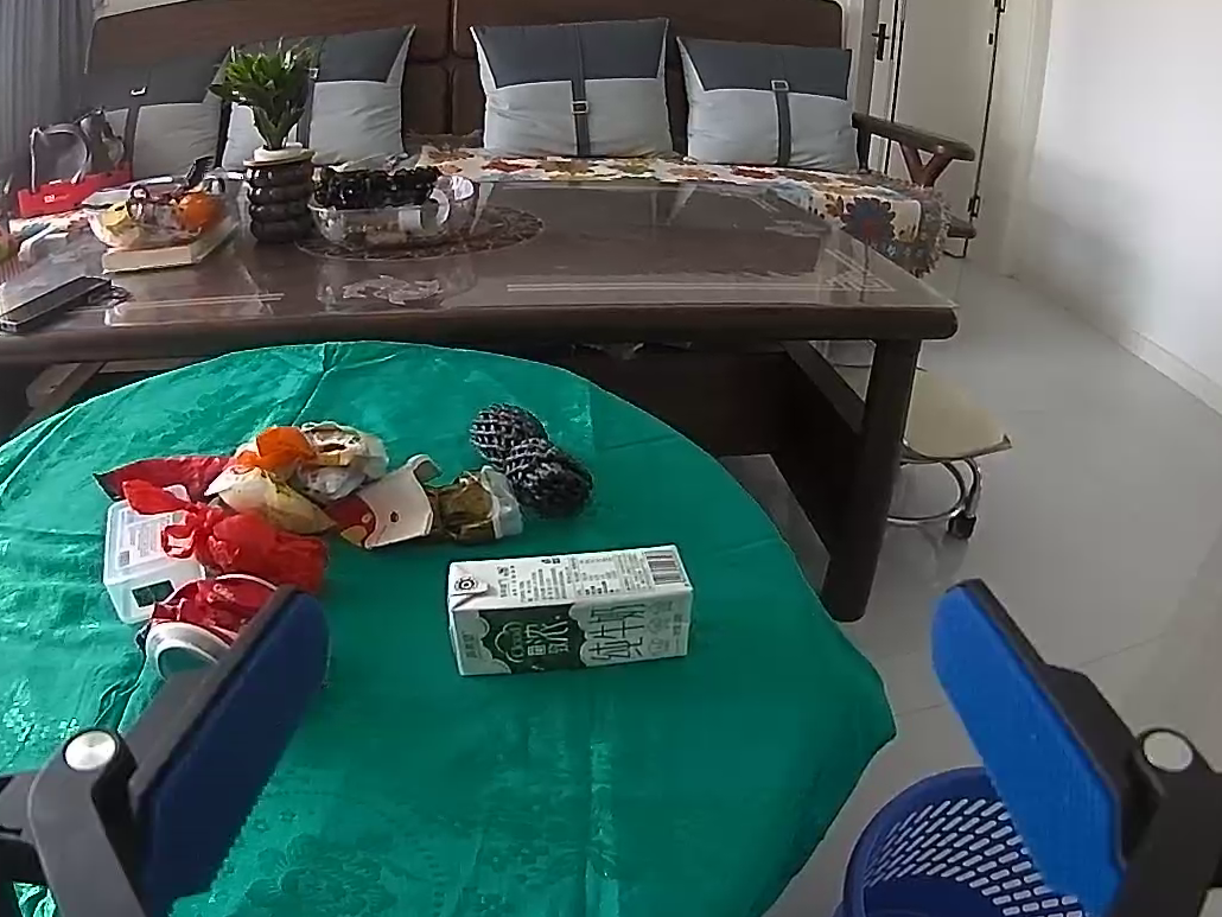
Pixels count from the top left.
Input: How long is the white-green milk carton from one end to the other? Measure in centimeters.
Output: Around 11.8 cm.
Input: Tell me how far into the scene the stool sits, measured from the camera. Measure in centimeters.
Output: Around 110.8 cm.
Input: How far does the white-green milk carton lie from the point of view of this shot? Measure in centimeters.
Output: Around 33.5 cm.
